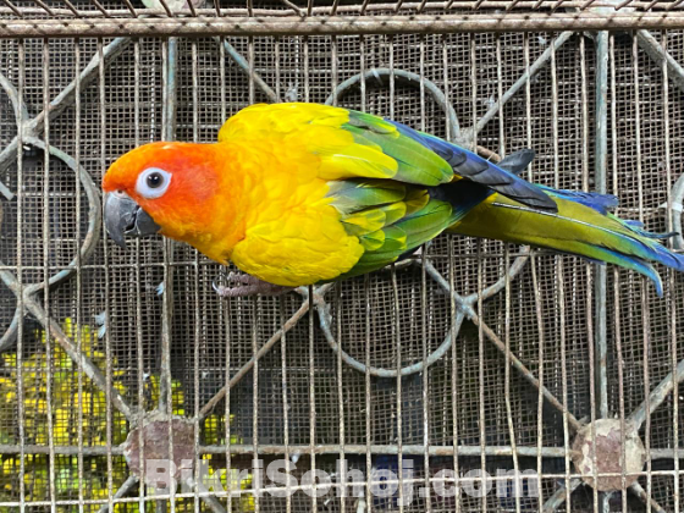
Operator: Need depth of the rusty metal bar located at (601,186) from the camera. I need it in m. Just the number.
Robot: 0.398
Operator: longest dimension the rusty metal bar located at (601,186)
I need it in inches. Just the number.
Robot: 7.9
